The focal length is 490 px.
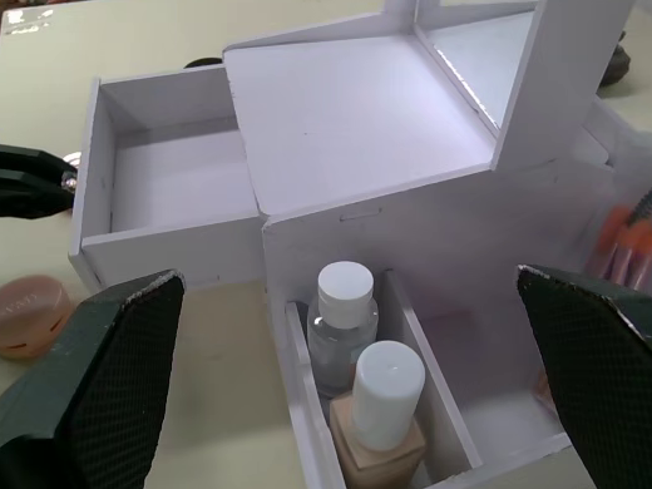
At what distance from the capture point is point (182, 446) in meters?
0.266

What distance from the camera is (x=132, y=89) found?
30.8cm

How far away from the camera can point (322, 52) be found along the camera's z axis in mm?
315

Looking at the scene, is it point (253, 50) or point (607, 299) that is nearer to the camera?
point (607, 299)

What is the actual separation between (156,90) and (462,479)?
278mm

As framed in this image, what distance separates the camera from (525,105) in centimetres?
20.2

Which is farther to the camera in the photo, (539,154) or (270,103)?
(270,103)

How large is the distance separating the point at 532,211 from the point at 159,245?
0.187 metres

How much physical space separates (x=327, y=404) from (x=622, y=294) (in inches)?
6.87

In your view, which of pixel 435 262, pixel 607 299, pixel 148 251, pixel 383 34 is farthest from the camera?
pixel 383 34

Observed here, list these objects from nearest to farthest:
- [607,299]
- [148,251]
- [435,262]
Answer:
[607,299] → [148,251] → [435,262]

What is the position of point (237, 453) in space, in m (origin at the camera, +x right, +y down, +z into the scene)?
(-0.048, 0.113, 0.264)

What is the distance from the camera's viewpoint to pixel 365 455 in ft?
0.649

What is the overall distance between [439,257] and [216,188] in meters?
0.137

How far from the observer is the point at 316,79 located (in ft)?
0.963

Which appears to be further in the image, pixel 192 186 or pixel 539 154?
pixel 192 186

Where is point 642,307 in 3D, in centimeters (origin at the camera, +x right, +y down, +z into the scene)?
(4.8, 1.0, 7.6)

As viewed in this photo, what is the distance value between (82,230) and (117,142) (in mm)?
118

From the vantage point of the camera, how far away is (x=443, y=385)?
21.5cm

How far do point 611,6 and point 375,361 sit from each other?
0.489ft

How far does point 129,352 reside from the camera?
72 millimetres

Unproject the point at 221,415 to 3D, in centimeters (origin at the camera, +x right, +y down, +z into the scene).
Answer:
(-6.0, 9.7, 27.8)

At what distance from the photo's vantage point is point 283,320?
0.270 m
